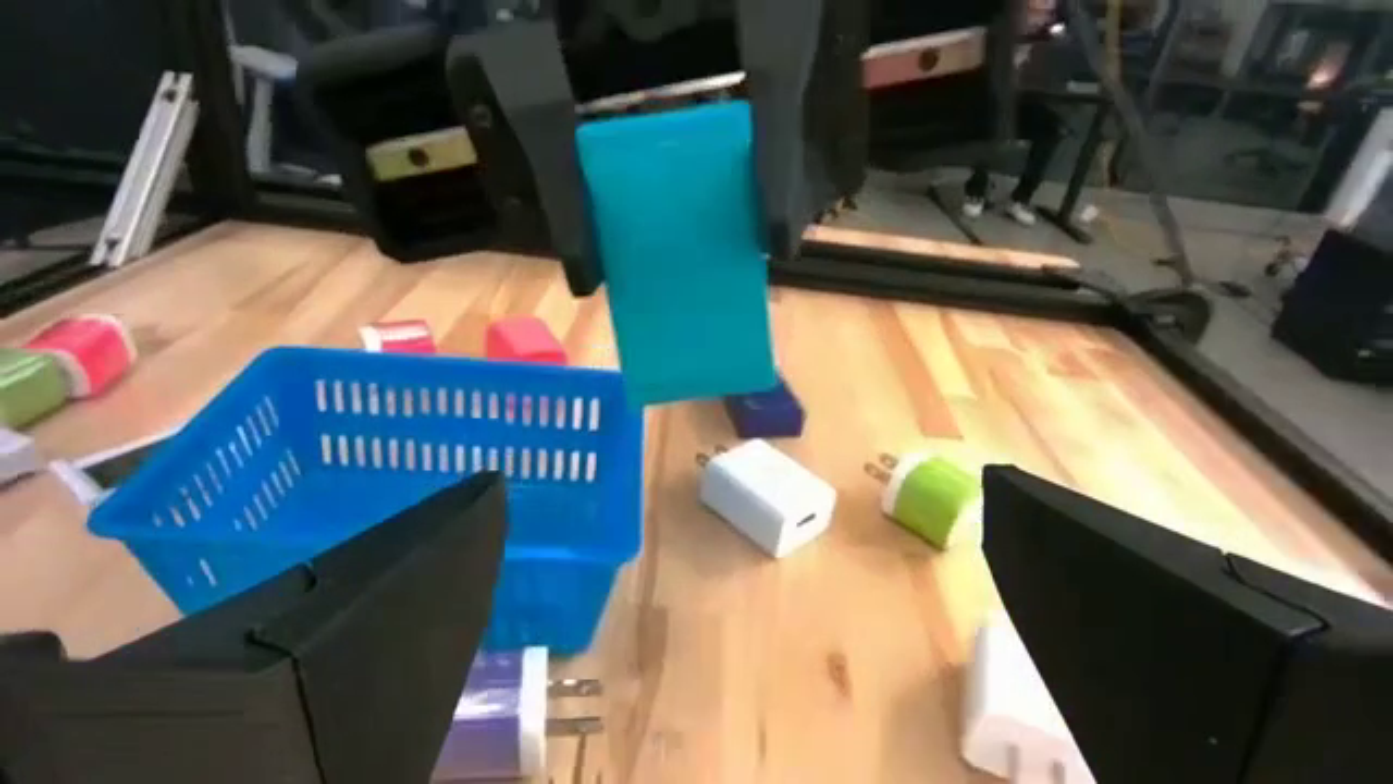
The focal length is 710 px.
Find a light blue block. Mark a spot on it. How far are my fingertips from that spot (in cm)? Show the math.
Where the fingertips would meet: at (762, 505), depth ≈ 10.9 cm
Light blue block: at (669, 162), depth ≈ 13.9 cm
Ahead = object depth − fingertip depth = 13.9 − 10.9 = 3.0 cm
Right of the fingertips ≈ -1.5 cm
Down from the fingertips ≈ -6.2 cm
Distance = √(ahead² + right² + down²) = √(3.0² + (-1.5)² + (-6.2)²) = 7.0 cm
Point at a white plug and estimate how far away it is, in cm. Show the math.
Location: (762, 491)
Edges: (716, 455), (819, 535)
Apparent span = √((819 − 716)² + (535 − 455)²) = 130 px
Real span ≈ 5.6 cm
Depth = focal length × real span / apparent span = 710 × 5.6 / 130 = 30.6 cm
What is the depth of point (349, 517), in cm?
28.4
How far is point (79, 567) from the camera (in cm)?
24.9
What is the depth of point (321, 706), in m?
0.061
